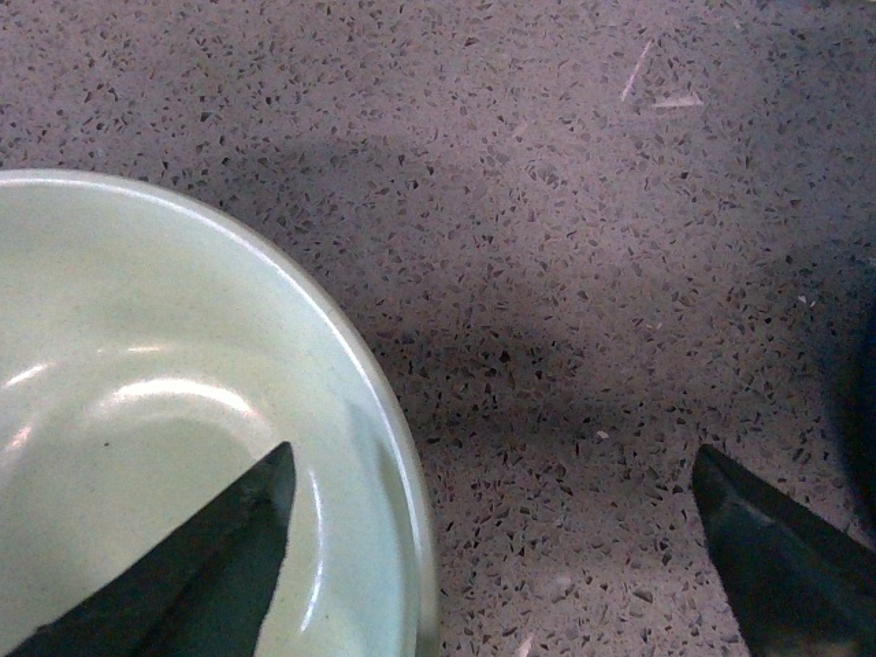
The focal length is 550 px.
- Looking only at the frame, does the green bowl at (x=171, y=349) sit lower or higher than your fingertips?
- higher
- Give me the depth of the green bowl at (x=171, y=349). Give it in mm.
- approximately 127 mm
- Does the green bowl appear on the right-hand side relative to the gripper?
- no
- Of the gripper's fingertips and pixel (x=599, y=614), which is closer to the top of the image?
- the gripper's fingertips
